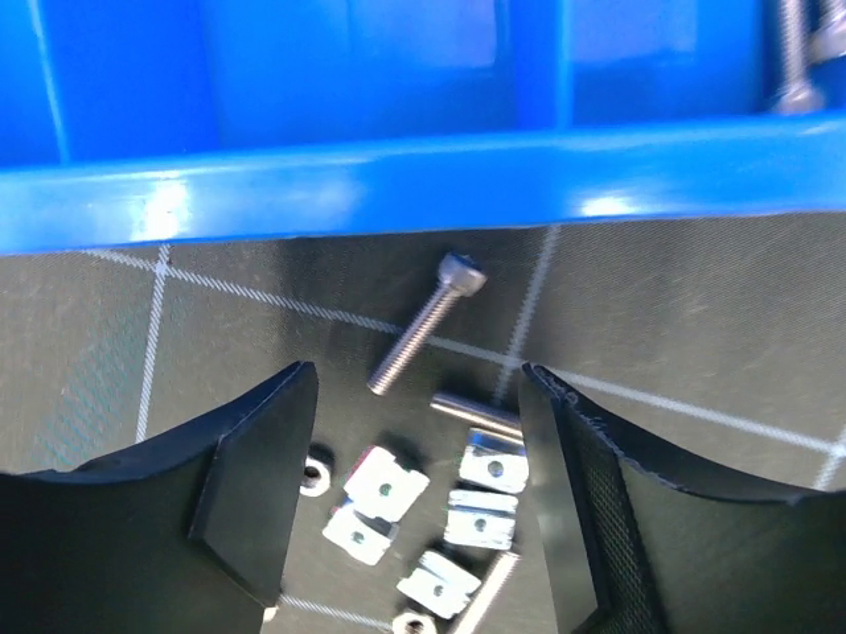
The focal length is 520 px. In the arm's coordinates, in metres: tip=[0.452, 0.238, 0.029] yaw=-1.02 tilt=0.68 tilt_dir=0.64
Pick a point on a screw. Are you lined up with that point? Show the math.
Screw: at (426, 324)
Where the gripper would land, going straight down: (418, 369)
Error right in the image ≈ 0.002 m
Error up in the image ≈ 0.015 m
Image right, in the arm's axes = (cos(yaw), sin(yaw)) = (cos(-1.02), sin(-1.02)) = (0.523, -0.852)
Image up, in the arm's axes = (-sin(yaw), cos(yaw)) = (0.852, 0.523)
Move = error right · image right + error up · image up = 0.002 · (0.523, -0.852) + 0.015 · (0.852, 0.523) = (0.014, 0.006) m
Target = tip + move = (0.452, 0.238) + (0.014, 0.006) = (0.466, 0.244) m
Distance to move = √(0.014² + 0.006²) = 0.015 m
Lined up (within 0.02 m)? 0.015 < 0.02, so yes
